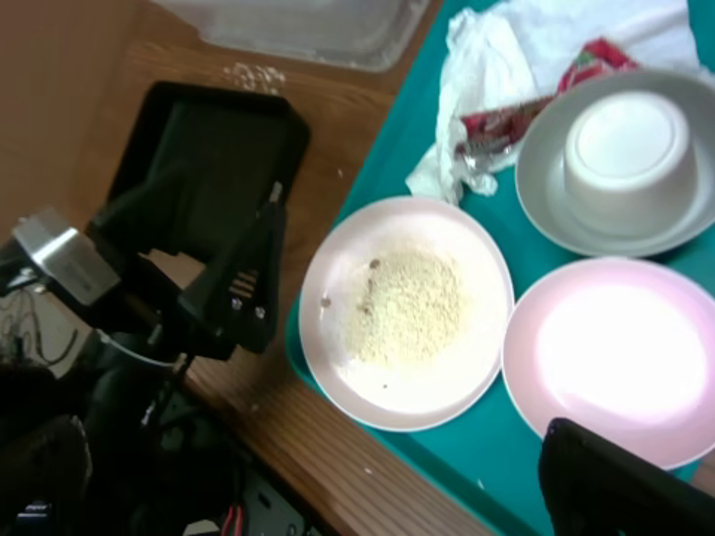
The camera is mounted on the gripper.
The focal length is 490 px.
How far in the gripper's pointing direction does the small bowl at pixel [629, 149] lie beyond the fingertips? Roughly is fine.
about 184 mm

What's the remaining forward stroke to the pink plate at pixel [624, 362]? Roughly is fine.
about 181 mm

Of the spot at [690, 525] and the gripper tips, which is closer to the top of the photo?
the gripper tips

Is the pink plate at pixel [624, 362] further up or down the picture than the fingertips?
up

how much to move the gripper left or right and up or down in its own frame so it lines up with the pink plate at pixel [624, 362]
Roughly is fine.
right by 198 mm; down by 111 mm

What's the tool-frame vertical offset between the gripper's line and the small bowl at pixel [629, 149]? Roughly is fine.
up by 22 mm

